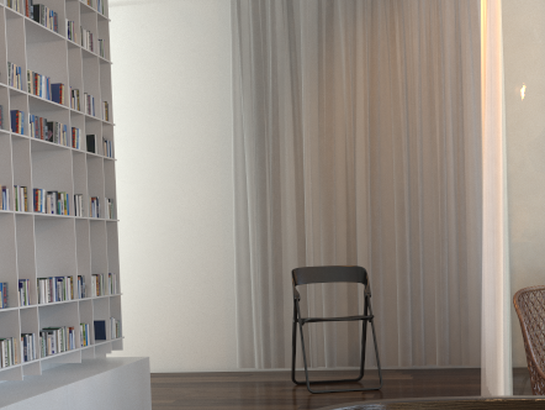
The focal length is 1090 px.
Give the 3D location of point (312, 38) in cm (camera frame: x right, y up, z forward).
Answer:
(27, 114, 773)

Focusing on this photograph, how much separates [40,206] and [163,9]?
3711mm

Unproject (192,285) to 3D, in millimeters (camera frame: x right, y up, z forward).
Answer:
(-596, -605, 8136)

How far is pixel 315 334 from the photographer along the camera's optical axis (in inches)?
300

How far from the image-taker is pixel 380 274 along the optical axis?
7561 mm

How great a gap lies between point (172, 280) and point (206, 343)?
540 millimetres

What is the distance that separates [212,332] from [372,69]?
2233 mm

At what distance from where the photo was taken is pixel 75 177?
5.44 metres

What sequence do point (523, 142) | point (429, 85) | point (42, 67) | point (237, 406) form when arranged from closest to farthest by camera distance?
point (523, 142) < point (42, 67) < point (237, 406) < point (429, 85)

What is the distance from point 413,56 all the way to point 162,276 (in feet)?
7.96

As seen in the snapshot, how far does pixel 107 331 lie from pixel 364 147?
265 cm

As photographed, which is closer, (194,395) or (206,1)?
(194,395)

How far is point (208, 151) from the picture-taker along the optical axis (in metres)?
8.16

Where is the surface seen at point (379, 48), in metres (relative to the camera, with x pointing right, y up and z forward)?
(0.72, 1.06, 7.64)

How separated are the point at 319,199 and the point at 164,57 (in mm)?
1661

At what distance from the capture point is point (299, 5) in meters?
7.76

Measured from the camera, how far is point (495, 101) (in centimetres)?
540

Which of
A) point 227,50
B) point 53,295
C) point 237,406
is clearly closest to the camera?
point 53,295

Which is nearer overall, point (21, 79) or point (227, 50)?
point (21, 79)

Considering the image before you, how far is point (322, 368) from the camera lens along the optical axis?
26.1 feet

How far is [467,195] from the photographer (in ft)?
24.6

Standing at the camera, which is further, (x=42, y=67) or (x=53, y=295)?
(x=42, y=67)

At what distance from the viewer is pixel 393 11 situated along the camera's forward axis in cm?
763
